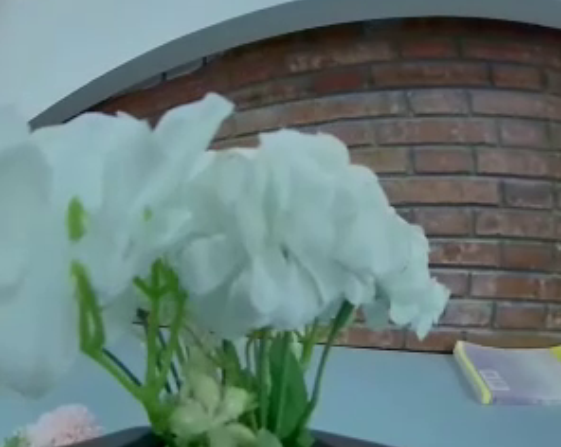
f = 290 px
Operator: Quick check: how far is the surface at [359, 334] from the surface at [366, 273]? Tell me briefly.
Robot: The surface at [359, 334] and the surface at [366, 273] sit about 0.566 metres from each other.
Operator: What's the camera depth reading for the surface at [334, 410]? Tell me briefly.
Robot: The z-distance from the camera to the surface at [334, 410] is 0.354 metres.
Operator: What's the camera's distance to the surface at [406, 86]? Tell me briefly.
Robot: From the viewpoint of this photo, the surface at [406, 86] is 0.563 metres away.
